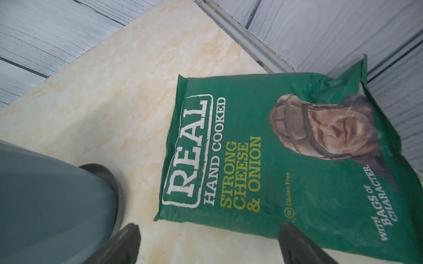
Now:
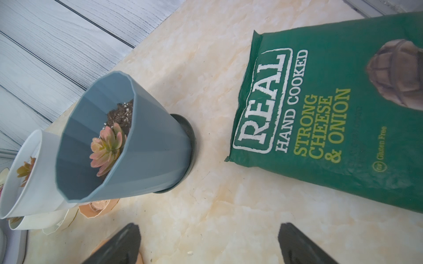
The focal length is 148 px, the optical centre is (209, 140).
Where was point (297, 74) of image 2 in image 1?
[218, 120]
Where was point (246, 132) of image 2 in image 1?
[175, 183]
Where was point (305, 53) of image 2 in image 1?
[223, 101]
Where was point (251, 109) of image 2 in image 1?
[179, 157]
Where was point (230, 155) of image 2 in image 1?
[160, 212]
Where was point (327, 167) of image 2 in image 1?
[250, 217]
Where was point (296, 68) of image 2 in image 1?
[217, 114]
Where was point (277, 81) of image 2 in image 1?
[201, 127]
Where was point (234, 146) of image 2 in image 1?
[163, 202]
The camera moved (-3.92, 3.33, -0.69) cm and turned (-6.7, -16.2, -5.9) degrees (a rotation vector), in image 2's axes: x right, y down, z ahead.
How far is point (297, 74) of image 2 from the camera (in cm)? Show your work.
Match in image 1: (218, 120)
Lens distortion: small
With the camera's turn undone = (218, 120) rotated by (6.7, 16.2, 5.9) degrees = (266, 103)
Shift in x = 266 - 297 = -31 px
Pixels from centre = 266 - 209 = 57 px
Depth = (focal length × move right - pixels from centre × move ahead) / shift = (148 × (-3.92) - 57 × (-0.69)) / (-31) = (-580.16 - (-39.33)) / (-31) = -540.83 / (-31) = 17.4 cm
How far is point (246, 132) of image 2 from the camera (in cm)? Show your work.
Match in image 1: (175, 183)
Lens distortion: small
With the camera's turn undone = (175, 183) rotated by (6.7, 16.2, 5.9) degrees = (215, 162)
Shift in x = 215 - 246 = -31 px
Pixels from centre = 215 - 209 = 6 px
Depth = (focal length × move right - pixels from centre × move ahead) / shift = (148 × (-3.92) - 6 × (-0.69)) / (-31) = (-580.16 - (-4.14)) / (-31) = -576.02 / (-31) = 18.6 cm
